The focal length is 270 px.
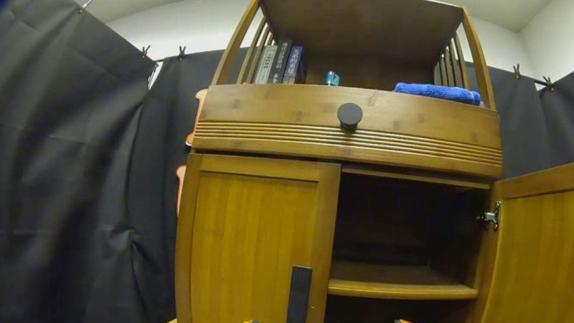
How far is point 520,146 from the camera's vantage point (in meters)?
0.744

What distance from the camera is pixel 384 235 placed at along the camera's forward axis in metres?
0.681

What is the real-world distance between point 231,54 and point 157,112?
781 mm

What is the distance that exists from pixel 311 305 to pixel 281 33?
2.765 ft

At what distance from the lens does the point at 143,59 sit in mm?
1199

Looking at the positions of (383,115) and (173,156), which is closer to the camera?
(383,115)

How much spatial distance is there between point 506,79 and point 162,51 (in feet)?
5.674

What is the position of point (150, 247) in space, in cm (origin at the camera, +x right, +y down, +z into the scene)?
(-60.9, 39.3, 100.6)

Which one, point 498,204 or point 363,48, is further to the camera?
point 363,48

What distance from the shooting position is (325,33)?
2.464 ft

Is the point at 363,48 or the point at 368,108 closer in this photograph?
the point at 368,108

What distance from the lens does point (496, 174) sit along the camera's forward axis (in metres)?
0.342

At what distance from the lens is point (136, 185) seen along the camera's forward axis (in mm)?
1080

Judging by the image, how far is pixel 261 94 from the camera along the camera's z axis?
472 millimetres

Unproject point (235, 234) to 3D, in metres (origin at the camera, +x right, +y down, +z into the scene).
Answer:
(-0.087, 0.131, 0.413)

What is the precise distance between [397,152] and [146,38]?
1.731 meters

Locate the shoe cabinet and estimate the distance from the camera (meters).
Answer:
(340, 130), 0.416 meters

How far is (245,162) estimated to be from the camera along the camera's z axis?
0.439m
